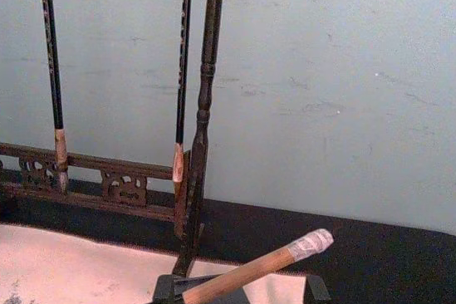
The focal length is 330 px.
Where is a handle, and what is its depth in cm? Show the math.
Position in the image: (316, 242)
Edge pixels: (184, 303), (330, 235)
Size in the image = sqrt((330 - 184)**2 + (303 - 235)**2) = 161 px
Actual size ~ 11.5 cm
Distance from the camera = focal length * actual size / size in the image = 330 * 11.5 / 161 = 23.6 cm
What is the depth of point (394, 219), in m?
0.485
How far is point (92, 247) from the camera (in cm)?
36.4
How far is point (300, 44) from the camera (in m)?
0.410
